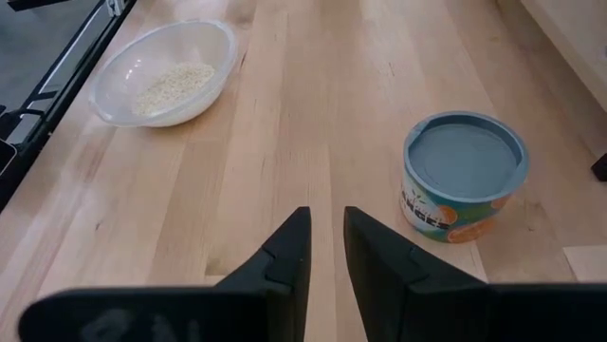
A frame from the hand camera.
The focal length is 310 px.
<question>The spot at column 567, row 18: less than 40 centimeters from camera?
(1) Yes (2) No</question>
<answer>(1)</answer>
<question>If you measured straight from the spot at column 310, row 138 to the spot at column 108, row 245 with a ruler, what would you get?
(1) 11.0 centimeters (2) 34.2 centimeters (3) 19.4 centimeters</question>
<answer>(3)</answer>
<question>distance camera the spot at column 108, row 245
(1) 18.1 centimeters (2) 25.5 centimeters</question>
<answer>(2)</answer>
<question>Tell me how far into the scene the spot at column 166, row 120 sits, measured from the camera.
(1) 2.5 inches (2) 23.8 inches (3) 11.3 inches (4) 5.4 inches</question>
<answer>(3)</answer>
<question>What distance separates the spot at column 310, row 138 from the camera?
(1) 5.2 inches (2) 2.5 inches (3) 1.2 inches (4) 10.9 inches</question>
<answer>(4)</answer>
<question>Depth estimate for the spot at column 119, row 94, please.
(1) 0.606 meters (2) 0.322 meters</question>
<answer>(2)</answer>
